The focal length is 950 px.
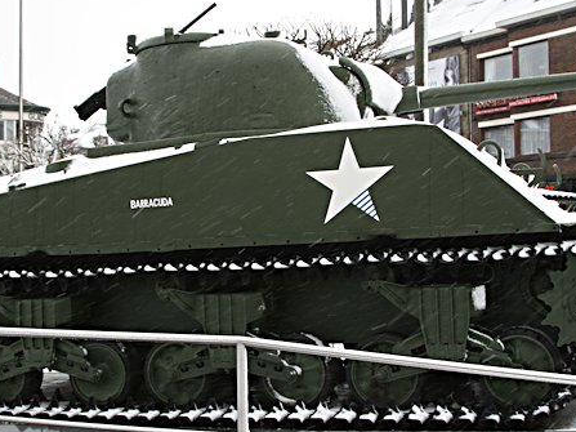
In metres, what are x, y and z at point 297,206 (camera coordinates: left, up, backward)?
(-0.08, 0.08, -8.12)

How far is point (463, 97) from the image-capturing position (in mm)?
10483

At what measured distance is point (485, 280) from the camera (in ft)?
26.5

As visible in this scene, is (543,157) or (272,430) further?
(543,157)

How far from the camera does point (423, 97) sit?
10793 millimetres

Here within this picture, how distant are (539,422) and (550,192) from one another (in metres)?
2.73

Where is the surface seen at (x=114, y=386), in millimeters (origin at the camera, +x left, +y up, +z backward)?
(1613, -1577, -8815)

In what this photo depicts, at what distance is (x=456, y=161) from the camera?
25.6ft

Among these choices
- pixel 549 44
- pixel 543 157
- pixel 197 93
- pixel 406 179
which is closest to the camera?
pixel 406 179

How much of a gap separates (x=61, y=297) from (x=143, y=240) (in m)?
1.16

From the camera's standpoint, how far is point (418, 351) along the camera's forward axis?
822 cm

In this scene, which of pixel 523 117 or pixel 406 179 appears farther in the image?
pixel 523 117

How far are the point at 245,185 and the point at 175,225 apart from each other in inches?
28.7

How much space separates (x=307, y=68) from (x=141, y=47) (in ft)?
6.21

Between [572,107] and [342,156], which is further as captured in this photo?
[572,107]

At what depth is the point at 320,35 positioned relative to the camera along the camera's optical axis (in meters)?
24.8

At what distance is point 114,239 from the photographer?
28.3ft

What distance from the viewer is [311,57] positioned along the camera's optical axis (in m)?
9.65

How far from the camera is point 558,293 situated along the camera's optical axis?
769 centimetres

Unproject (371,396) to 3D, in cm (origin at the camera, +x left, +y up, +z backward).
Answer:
(-72, -155, -823)

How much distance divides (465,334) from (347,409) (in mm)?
1186

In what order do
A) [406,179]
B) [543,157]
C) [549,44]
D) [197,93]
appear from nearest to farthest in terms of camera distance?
1. [406,179]
2. [197,93]
3. [543,157]
4. [549,44]

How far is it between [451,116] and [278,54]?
2576cm
